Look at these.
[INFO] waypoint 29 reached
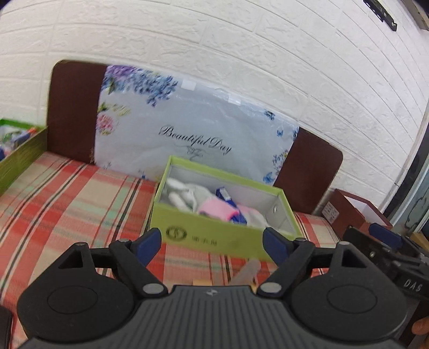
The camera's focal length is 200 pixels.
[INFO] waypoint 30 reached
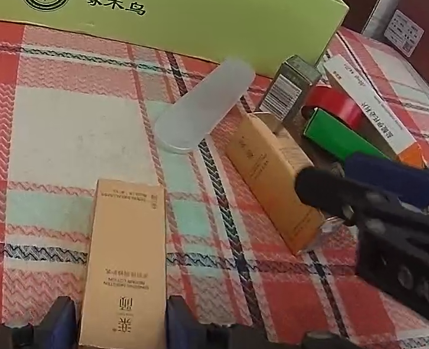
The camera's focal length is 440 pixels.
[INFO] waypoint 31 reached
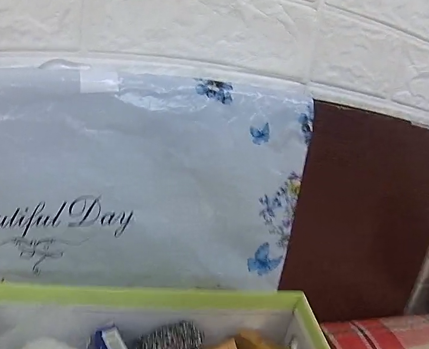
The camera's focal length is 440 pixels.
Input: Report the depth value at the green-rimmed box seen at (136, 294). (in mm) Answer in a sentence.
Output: It's roughly 326 mm from the lens.
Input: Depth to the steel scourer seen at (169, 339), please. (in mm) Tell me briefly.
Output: Maybe 317 mm.
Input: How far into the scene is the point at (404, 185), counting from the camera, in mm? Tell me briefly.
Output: Maybe 444 mm.
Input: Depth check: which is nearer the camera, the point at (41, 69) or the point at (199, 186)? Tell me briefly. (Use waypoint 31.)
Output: The point at (41, 69), I think.
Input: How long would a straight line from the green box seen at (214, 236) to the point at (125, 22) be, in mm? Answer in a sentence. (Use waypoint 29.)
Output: The distance is about 484 mm.
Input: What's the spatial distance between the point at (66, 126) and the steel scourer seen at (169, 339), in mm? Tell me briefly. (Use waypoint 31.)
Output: 184 mm
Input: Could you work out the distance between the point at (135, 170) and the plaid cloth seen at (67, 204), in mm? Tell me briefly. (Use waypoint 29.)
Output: Approximately 198 mm.
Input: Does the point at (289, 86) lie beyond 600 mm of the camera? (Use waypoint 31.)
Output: No
